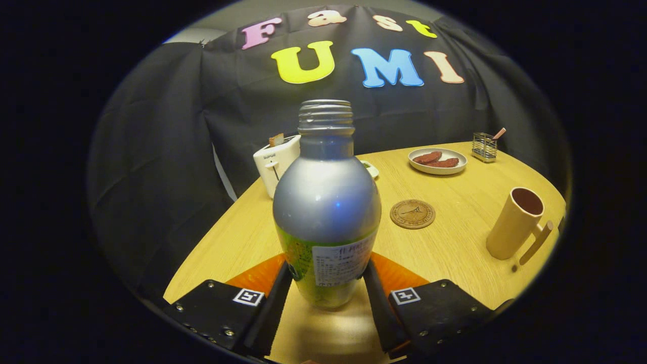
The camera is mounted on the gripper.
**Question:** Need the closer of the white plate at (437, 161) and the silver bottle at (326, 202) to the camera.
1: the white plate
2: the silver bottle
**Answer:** 2: the silver bottle

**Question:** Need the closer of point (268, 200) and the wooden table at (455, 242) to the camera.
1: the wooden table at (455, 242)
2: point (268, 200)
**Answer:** 1: the wooden table at (455, 242)

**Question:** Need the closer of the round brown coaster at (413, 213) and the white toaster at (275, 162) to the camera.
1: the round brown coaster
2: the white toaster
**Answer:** 1: the round brown coaster

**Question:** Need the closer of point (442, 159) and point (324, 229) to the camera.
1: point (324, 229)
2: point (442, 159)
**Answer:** 1: point (324, 229)

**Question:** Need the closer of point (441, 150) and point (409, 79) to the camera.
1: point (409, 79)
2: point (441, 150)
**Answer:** 2: point (441, 150)

